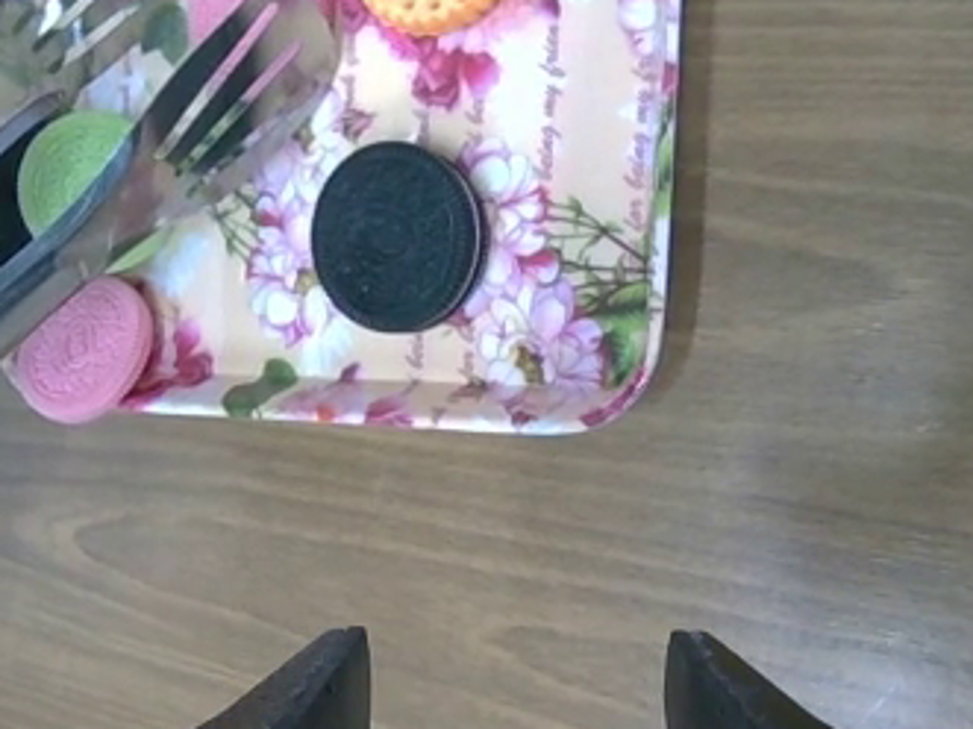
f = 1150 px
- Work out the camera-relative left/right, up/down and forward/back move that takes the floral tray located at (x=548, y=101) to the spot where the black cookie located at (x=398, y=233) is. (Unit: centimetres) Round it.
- Left: 4 centimeters; down: 3 centimeters; forward: 1 centimeter.
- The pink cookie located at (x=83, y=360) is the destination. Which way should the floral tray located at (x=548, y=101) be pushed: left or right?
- Left.
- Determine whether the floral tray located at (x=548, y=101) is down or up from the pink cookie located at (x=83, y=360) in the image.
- Up.
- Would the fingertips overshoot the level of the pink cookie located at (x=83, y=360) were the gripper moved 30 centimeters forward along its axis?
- Yes.
